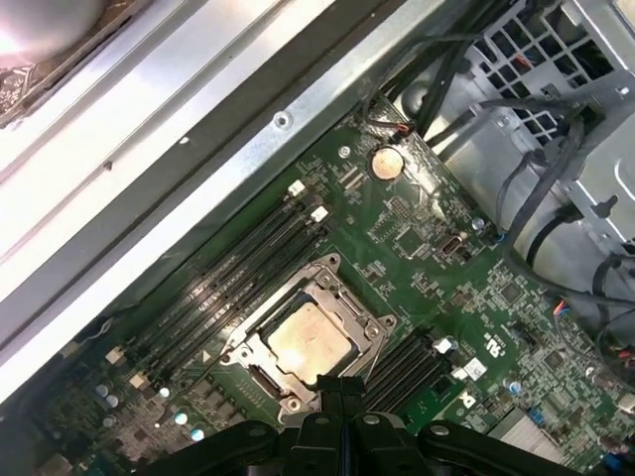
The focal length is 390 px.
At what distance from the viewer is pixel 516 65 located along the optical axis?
235 mm

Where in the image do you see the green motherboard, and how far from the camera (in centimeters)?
(436,249), 26.3 centimeters

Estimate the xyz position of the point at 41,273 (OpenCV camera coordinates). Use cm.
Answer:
(-7.1, 0.8, 9.9)

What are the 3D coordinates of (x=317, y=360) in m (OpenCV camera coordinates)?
(0.000, 0.076, 0.253)

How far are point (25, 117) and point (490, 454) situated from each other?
1.051 feet

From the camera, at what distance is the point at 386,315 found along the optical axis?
0.263 metres

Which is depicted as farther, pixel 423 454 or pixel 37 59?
pixel 37 59

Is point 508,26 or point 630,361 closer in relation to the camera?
point 508,26

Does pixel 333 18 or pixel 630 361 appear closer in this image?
pixel 333 18

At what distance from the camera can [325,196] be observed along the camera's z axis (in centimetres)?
25.5

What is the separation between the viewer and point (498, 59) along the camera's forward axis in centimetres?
24.3

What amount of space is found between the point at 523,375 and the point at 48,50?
1.268 ft

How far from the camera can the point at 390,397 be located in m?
0.262

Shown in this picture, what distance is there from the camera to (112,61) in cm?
26.3

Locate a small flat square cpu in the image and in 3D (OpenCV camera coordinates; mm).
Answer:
(309, 343), at (-5, 65, 252)

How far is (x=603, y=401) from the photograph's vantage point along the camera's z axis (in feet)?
0.919

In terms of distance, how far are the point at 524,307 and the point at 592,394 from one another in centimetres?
8.4

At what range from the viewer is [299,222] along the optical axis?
25.3 cm

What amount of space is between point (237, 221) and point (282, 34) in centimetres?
13.5
